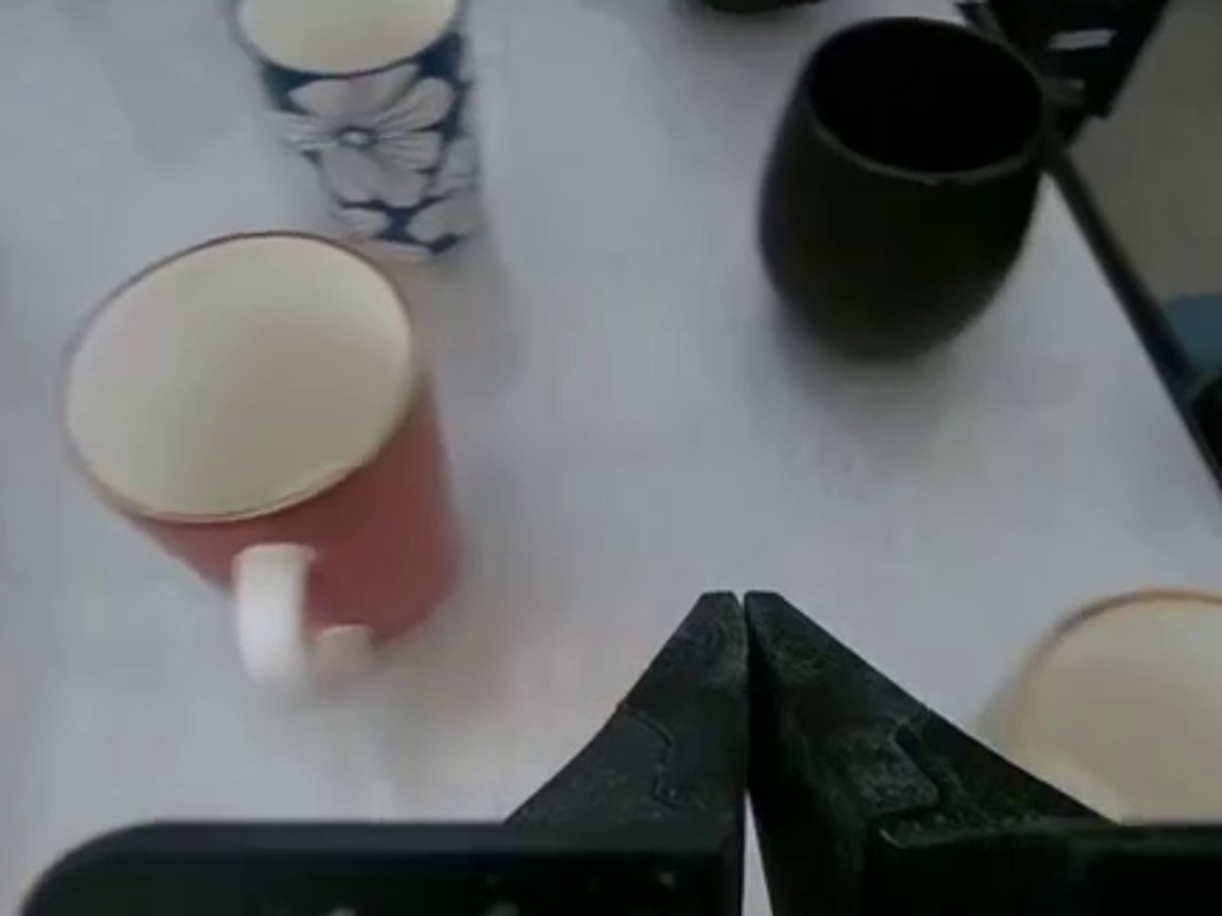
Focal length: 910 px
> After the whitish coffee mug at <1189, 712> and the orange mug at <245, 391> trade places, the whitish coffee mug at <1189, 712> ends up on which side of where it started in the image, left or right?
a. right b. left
b.
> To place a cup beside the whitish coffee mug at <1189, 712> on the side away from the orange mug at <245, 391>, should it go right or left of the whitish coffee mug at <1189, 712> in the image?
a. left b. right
b.
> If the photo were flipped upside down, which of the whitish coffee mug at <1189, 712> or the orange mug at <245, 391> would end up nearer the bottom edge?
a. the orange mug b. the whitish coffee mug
a.
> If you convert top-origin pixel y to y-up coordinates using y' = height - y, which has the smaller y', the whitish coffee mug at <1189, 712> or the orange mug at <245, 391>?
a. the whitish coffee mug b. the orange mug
a.
